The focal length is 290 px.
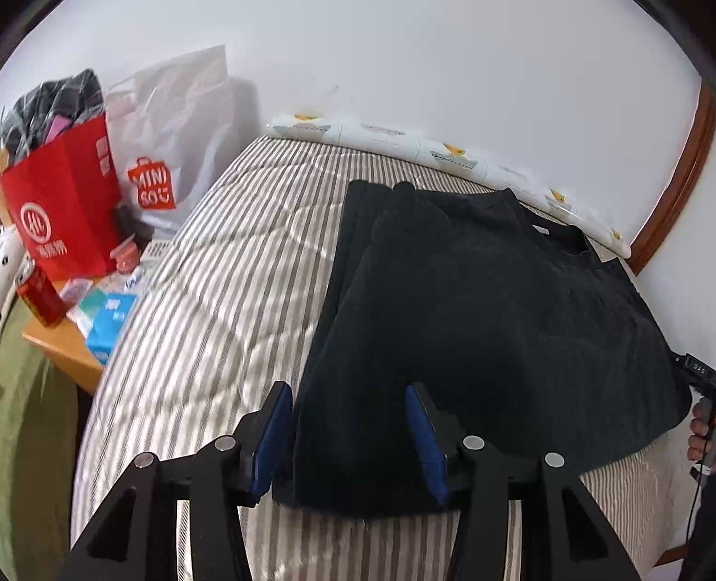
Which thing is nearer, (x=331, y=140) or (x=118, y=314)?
(x=118, y=314)

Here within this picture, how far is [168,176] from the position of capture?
13.15 inches

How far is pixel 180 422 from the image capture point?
122 mm

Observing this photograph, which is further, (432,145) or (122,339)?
(432,145)

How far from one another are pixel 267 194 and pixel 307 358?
195 mm

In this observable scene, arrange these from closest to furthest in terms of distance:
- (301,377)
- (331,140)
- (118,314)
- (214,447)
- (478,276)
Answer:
(214,447) → (301,377) → (478,276) → (118,314) → (331,140)

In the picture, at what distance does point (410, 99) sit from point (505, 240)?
0.285m

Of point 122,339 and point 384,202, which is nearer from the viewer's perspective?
point 122,339

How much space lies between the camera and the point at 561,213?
0.448 meters

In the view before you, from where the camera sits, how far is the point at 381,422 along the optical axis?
134mm

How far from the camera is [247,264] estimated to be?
0.688 ft

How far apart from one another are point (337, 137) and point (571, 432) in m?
0.452

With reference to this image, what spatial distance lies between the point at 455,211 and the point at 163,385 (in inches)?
12.13

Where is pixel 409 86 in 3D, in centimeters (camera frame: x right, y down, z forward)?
(8.4, -33.0, 36.8)

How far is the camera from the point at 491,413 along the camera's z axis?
0.150 meters

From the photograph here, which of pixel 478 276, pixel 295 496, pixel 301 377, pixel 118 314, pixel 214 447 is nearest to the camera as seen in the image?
pixel 214 447

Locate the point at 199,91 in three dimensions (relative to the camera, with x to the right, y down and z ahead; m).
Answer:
(-0.218, -0.289, 0.283)

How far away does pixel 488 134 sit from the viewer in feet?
1.342

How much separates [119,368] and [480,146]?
0.563 m

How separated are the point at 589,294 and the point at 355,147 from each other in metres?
0.382

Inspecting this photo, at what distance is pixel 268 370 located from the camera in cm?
15.8

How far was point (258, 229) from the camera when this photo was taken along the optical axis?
24.0cm

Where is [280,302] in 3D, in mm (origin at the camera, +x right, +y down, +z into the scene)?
(-54, 8, 193)
